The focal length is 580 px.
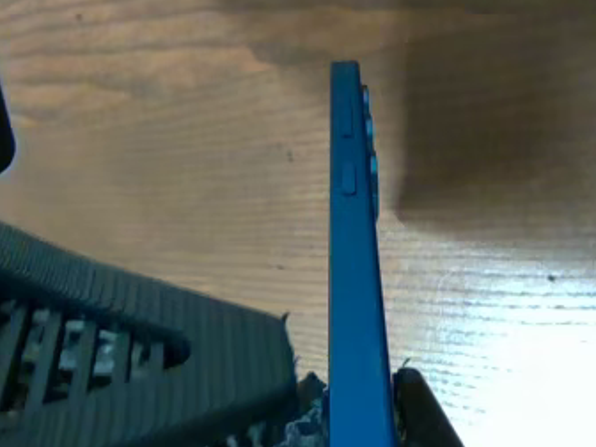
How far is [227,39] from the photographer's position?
0.812 ft

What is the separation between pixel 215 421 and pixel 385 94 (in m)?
0.153

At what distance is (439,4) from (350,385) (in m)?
0.153

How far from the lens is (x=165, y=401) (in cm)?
7.6

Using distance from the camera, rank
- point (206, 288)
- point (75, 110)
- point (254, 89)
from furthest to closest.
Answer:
point (75, 110) > point (206, 288) > point (254, 89)

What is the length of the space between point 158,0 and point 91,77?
6.1 cm

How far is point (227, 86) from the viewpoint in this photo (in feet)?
0.821

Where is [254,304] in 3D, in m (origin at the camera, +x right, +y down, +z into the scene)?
(-0.018, 0.035, 0.254)

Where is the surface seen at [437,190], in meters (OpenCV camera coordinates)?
(0.049, -0.011, 0.198)

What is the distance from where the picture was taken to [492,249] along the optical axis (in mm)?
188

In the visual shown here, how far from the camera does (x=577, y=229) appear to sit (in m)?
0.171

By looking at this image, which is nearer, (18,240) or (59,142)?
(18,240)

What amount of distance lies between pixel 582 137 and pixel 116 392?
151mm

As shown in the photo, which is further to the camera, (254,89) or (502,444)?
(254,89)

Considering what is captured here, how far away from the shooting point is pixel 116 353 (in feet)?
0.291

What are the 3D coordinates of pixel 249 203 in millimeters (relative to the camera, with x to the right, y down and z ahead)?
(-20, -9, 250)

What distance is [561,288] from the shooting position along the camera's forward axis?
17.6 cm

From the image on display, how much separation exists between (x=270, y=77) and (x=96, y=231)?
14.0 cm

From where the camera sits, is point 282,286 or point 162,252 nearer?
point 282,286

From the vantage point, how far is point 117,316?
0.087m

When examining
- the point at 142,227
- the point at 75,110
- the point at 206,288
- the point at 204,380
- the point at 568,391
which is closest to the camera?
the point at 204,380

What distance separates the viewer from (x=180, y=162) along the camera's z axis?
272mm

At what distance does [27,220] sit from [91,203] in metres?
0.065
